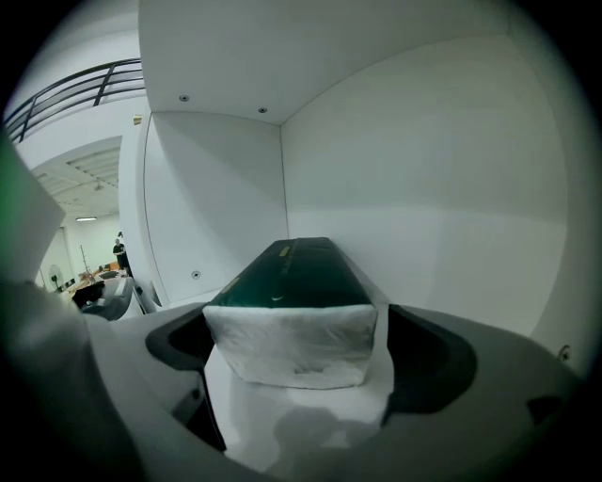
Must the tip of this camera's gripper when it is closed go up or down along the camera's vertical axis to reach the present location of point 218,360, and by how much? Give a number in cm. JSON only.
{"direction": "down", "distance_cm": 19.4}

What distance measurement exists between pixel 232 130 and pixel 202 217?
6.17 inches

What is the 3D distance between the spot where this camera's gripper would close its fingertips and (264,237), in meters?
0.171

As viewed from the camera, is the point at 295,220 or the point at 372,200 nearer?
the point at 372,200

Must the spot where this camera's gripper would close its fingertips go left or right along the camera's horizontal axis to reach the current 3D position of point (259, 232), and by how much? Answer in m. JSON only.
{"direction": "left", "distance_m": 0.071}

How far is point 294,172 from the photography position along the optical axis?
23.7 centimetres

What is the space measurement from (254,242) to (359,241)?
17.5cm

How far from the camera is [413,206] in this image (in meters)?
0.111

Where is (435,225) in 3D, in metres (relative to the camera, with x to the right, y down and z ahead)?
(0.117, -0.011, 0.098)

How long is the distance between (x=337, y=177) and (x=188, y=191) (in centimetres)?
21.2

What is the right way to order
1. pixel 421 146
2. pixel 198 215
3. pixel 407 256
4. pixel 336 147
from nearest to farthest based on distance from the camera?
pixel 421 146 < pixel 407 256 < pixel 336 147 < pixel 198 215

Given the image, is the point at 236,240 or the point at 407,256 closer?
the point at 407,256

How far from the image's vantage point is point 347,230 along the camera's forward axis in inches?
6.99

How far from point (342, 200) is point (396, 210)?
0.067 metres

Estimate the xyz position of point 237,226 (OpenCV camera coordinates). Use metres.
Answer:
(-0.108, -0.019, 0.225)

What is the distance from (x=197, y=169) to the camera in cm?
17.4

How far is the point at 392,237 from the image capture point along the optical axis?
0.133m

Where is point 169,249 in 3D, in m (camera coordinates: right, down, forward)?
(-0.192, 0.016, 0.162)

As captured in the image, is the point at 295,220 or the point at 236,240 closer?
the point at 236,240

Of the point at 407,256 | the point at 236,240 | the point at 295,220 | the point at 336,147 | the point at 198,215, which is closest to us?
the point at 407,256

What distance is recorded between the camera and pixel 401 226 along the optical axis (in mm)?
124

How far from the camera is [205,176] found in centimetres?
18.3

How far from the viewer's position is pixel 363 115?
12.2cm

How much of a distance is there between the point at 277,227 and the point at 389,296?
0.216 m

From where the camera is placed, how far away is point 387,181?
0.412 ft

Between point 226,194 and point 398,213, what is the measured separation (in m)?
0.237

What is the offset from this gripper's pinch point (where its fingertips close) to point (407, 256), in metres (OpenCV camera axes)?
(0.113, -0.034, 0.017)
